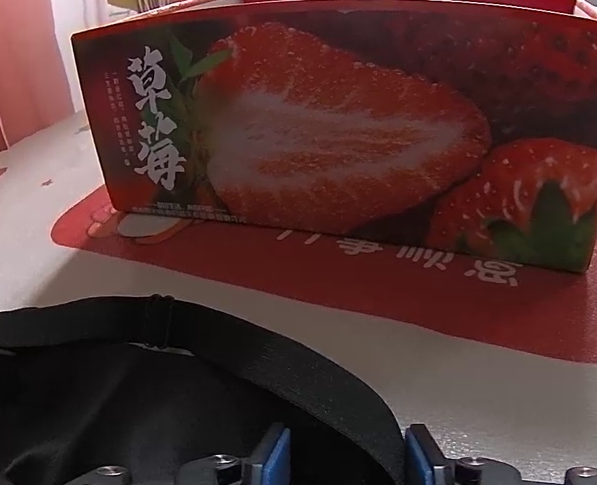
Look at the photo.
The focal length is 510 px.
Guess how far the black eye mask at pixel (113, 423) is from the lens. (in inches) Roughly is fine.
Depth: 7in.
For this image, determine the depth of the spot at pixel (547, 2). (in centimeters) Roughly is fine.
About 34cm.
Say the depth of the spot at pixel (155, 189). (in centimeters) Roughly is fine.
It's 31cm away.
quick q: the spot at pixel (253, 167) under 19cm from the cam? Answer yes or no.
no
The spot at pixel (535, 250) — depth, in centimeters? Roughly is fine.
About 23cm from the camera.
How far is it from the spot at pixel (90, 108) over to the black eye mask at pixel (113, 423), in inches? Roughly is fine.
Around 8in.
